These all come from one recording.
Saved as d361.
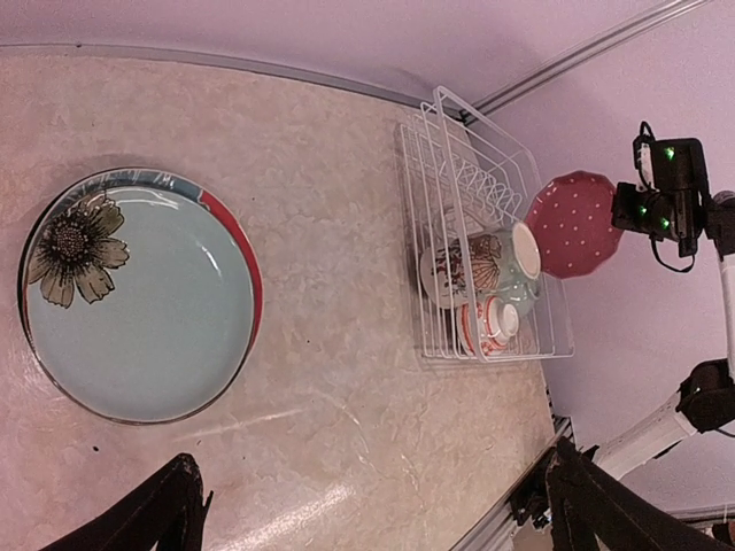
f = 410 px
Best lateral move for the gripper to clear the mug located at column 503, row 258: left.
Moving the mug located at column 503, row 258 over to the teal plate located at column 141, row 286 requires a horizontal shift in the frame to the left.
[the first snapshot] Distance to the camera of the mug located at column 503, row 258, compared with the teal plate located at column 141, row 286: farther.
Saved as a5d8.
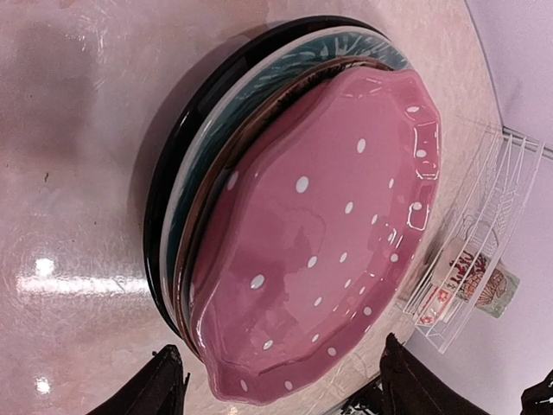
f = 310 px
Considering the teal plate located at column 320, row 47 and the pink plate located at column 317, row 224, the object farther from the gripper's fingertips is the teal plate.
